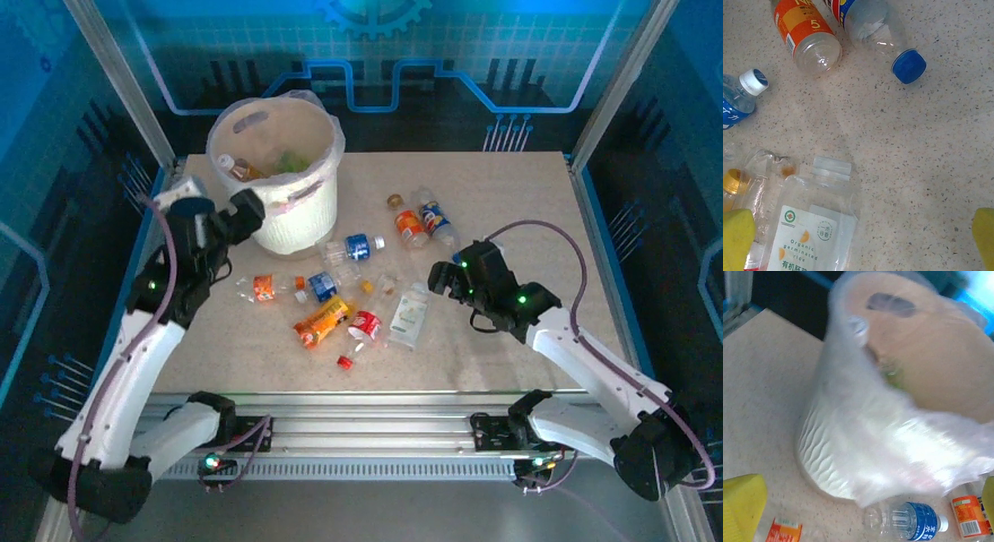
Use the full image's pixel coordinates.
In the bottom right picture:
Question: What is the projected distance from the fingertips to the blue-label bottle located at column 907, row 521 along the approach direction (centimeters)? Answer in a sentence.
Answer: The fingertips would come level with the blue-label bottle located at column 907, row 521 after a forward move of 17.6 cm.

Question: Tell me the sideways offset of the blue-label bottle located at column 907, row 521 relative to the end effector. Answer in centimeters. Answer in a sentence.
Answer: The arm's lateral step to align the jaws with the blue-label bottle located at column 907, row 521 is 5.9 cm to the right.

